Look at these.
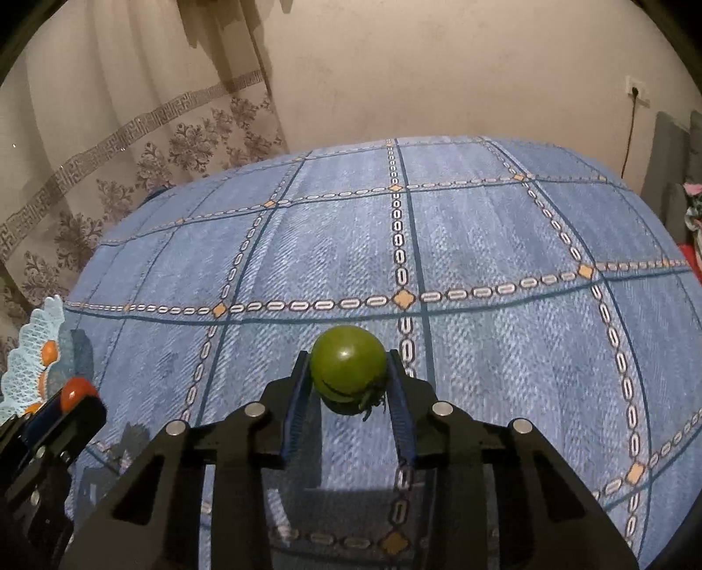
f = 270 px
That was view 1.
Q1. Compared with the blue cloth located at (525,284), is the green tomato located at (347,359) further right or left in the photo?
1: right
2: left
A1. 2

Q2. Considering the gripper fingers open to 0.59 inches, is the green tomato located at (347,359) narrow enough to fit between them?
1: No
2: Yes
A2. 1

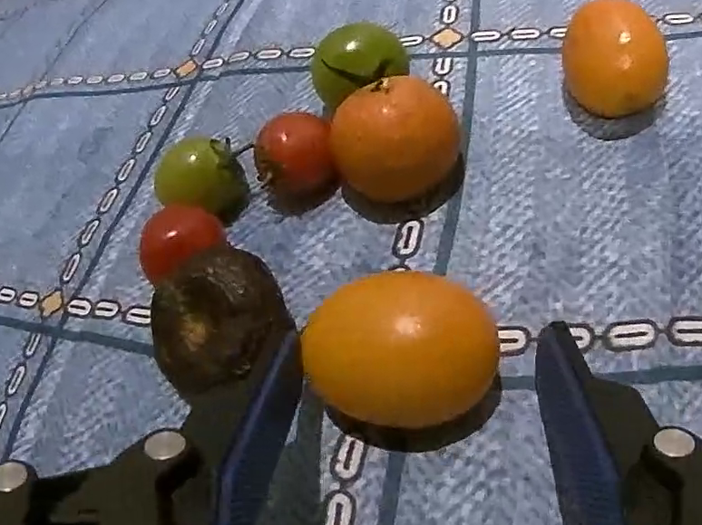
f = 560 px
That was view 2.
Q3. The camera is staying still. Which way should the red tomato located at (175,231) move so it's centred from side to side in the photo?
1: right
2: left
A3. 1

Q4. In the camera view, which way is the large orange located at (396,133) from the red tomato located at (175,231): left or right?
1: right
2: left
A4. 1

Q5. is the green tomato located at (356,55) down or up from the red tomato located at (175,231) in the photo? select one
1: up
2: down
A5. 1

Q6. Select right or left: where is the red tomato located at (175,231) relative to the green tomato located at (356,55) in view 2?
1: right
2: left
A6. 2

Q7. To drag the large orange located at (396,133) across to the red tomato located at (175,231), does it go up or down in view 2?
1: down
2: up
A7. 1

